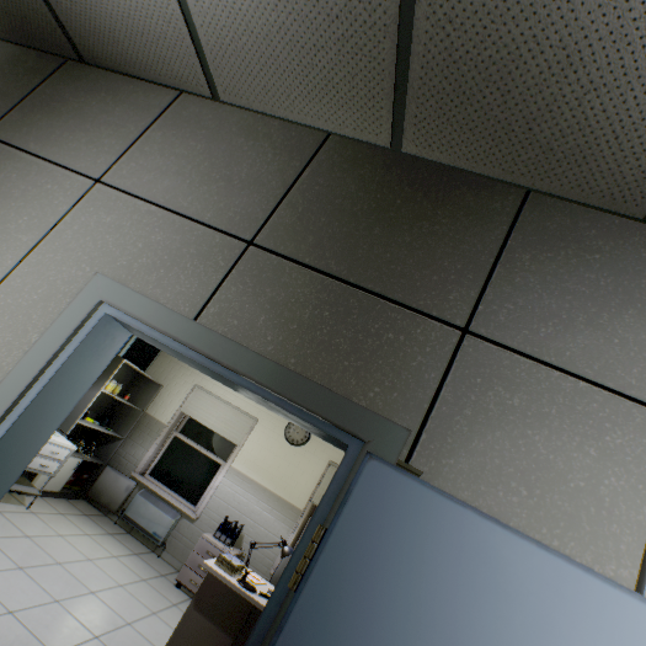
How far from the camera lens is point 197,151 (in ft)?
6.45

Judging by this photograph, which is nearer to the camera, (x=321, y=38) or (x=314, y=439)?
(x=321, y=38)

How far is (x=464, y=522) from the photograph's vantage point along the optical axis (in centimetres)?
99

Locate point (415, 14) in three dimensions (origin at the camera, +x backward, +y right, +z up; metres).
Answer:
(-1.33, 0.29, 0.98)

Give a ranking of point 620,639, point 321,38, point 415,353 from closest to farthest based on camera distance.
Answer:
point 620,639 < point 415,353 < point 321,38

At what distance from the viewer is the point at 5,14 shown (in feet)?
7.88

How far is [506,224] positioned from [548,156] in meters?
0.26

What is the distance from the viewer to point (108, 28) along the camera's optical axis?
2072 mm

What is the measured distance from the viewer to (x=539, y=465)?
3.80 feet

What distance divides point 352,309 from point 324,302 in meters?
0.11

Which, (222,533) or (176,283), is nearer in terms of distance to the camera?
(176,283)

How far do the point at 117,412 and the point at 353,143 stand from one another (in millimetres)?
6321

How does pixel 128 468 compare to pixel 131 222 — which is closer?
pixel 131 222

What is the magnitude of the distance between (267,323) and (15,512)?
194 inches

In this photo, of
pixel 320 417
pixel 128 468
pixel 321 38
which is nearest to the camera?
pixel 320 417

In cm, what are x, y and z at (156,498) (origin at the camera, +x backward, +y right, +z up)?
(-593, -260, -276)

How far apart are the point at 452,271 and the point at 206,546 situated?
17.1ft

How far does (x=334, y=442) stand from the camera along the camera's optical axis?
1.34 m

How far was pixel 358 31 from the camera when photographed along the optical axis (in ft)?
4.79

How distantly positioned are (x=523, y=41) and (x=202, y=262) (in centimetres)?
131

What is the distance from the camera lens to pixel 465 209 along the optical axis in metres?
1.63

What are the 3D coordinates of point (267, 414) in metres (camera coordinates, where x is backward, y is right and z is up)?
(-6.44, -0.93, -1.53)

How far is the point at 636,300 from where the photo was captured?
4.51ft
